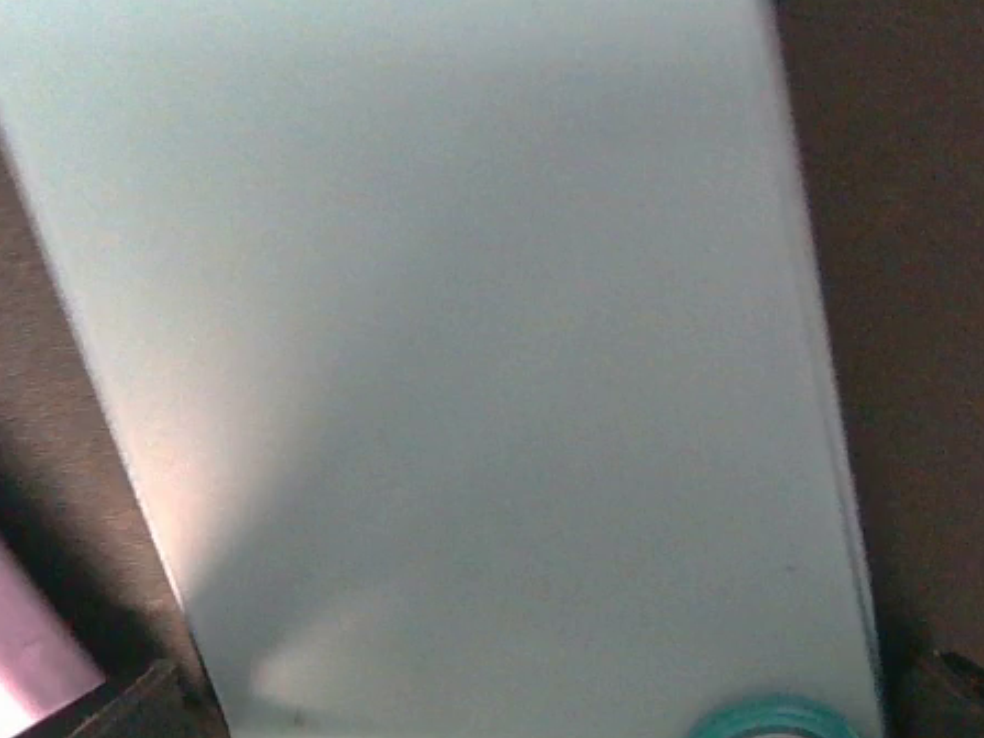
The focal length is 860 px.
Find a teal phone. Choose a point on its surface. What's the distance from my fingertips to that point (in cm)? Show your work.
Where the fingertips would meet: pixel (547, 703), depth ≈ 9.6 cm
Teal phone: pixel (444, 315), depth ≈ 7.9 cm
Ahead = object depth − fingertip depth = 7.9 − 9.6 = -1.7 cm
Right of the fingertips ≈ -1.0 cm
Down from the fingertips ≈ -4.1 cm
Distance = √(ahead² + right² + down²) = √((-1.7)² + (-1.0)² + (-4.1)²) = 4.5 cm
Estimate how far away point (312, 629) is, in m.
0.087
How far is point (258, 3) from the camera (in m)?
0.072
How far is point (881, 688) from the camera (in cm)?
8.8
